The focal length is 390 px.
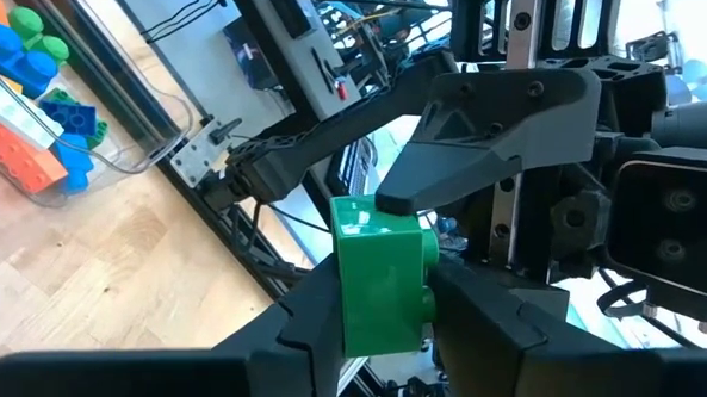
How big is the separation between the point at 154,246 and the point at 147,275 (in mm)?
41

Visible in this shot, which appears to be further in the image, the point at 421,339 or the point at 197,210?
the point at 197,210

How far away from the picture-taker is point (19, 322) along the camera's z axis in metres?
0.309

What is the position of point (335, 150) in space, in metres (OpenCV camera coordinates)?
(-0.025, -0.066, 0.533)

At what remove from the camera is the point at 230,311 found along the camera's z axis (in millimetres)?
544

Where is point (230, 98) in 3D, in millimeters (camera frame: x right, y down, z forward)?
(-858, -699, 2674)

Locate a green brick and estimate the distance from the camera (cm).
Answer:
(380, 272), 8.9 cm

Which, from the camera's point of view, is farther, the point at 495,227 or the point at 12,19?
the point at 12,19

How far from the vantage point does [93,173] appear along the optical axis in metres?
0.424

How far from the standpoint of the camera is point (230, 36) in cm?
298.8

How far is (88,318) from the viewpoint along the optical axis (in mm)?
360

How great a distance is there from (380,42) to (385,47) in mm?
57

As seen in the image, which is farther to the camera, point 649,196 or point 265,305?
point 265,305

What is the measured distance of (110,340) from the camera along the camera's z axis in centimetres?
37.0

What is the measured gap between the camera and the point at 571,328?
0.063m

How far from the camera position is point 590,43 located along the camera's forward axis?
5.67 inches

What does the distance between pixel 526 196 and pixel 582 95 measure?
46 millimetres

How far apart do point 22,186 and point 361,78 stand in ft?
10.670
